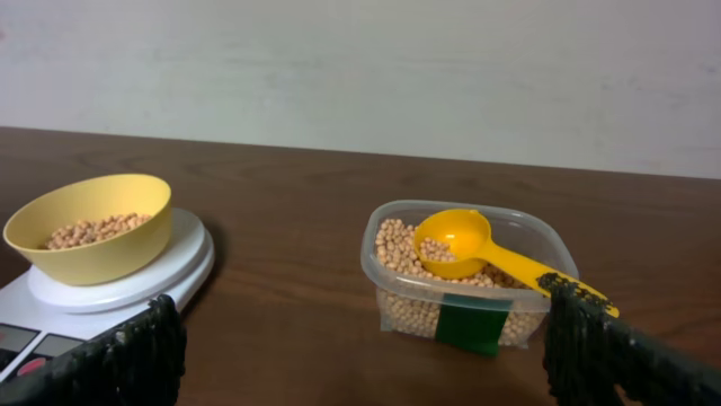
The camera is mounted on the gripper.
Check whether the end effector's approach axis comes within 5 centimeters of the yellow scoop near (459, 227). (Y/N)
N.
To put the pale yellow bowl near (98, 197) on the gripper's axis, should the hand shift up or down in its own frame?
Down.
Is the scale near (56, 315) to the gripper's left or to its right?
Left.
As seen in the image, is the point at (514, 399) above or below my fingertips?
Below.
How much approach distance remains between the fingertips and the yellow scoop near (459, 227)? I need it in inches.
~8.4 inches.
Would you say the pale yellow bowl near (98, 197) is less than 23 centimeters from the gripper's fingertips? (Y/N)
N.
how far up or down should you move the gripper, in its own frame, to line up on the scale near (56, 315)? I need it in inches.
Down by 4.9 inches.
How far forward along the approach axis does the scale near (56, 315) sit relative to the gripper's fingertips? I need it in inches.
~5.7 inches.
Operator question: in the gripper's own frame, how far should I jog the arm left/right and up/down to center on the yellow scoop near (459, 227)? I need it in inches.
Right by 3.5 inches; down by 3.3 inches.
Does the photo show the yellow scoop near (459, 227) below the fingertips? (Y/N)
N.
